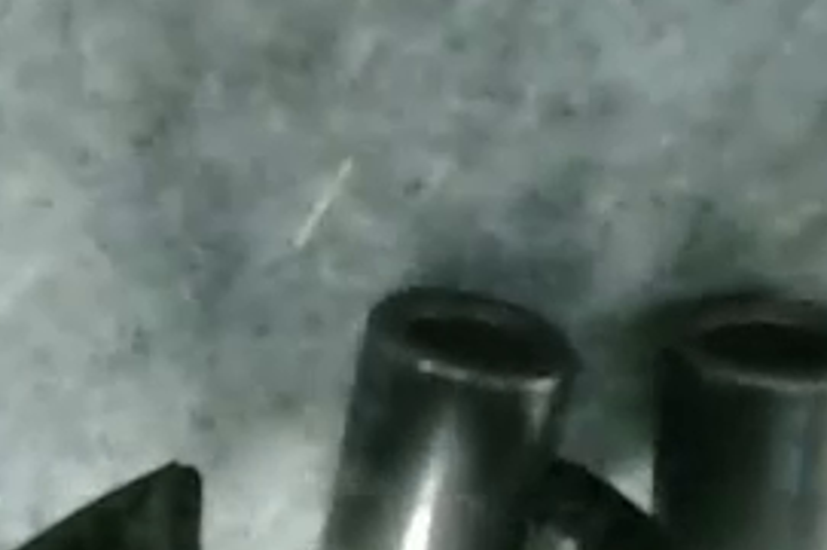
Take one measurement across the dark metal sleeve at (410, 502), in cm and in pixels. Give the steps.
True span ≈ 1.7 cm
Edges: (332, 483), (522, 531)
Apparent span = sqrt((522 - 332)^2 + (531 - 483)^2) = 196 px
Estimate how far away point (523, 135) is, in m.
0.116
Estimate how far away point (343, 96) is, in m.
0.114
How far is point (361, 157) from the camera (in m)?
0.116
